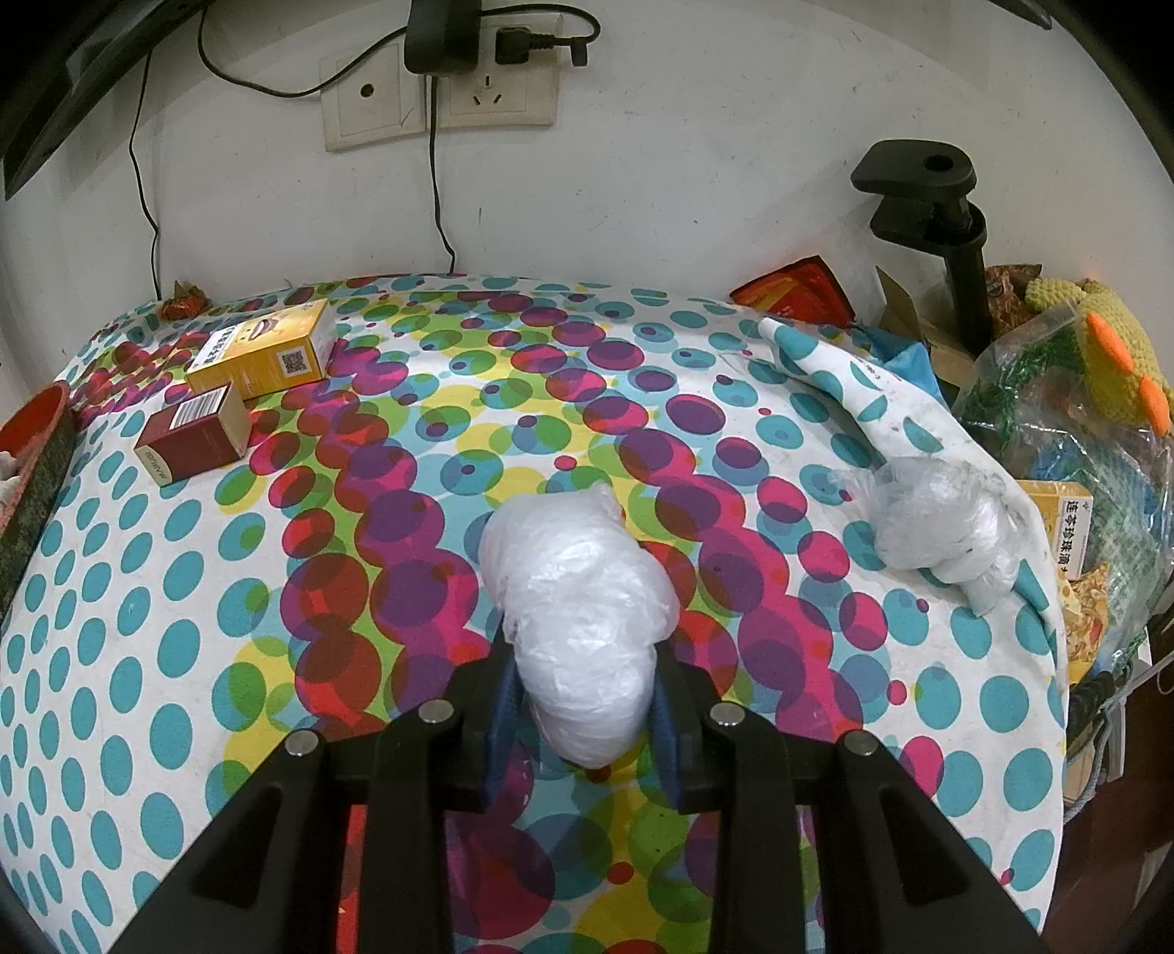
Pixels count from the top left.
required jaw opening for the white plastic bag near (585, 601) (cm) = 3.9
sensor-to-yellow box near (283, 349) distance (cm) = 19.0
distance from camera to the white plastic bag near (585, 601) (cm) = 9.5
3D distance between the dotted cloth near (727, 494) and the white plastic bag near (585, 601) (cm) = 9.6
